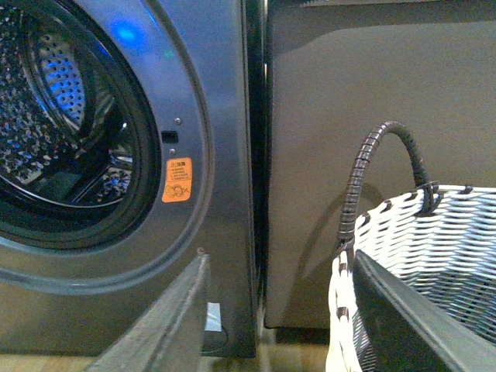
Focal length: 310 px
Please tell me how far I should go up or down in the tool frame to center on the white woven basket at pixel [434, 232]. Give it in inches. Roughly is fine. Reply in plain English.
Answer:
In the end effector's frame, the vertical correction needed to align with the white woven basket at pixel [434, 232] is 5 inches down.
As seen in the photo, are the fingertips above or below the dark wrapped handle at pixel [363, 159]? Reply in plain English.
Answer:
The fingertips appear below the dark wrapped handle at pixel [363, 159] in the photo.
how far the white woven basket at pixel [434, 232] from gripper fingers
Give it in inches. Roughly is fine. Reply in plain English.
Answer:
The separation between the fingertips and the white woven basket at pixel [434, 232] measures 12 inches.
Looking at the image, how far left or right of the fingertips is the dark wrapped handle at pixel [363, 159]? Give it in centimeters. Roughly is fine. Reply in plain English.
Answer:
To be in line with the dark wrapped handle at pixel [363, 159], the fingertips should slide 8 centimeters to the right.
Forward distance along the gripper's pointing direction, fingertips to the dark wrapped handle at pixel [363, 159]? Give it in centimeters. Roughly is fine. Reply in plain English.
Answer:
The dark wrapped handle at pixel [363, 159] lies ahead of the gripper tips, along the gripper axis, by 13 centimeters.
